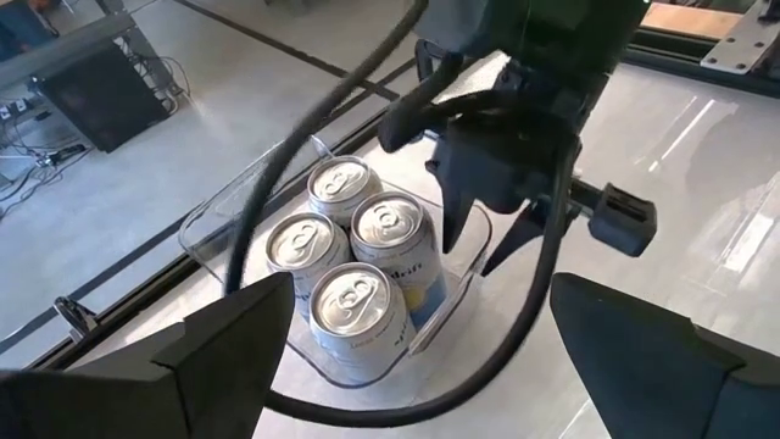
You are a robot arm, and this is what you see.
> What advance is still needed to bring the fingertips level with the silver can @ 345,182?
23.0 cm more.
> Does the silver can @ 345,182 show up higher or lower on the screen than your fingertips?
In the shot, the silver can @ 345,182 appears higher than the fingertips.
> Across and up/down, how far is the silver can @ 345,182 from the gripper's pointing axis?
It's 5.1 cm to the left and 2.6 cm down.
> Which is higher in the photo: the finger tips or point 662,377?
In the photo, the finger tips appear higher than point 662,377.
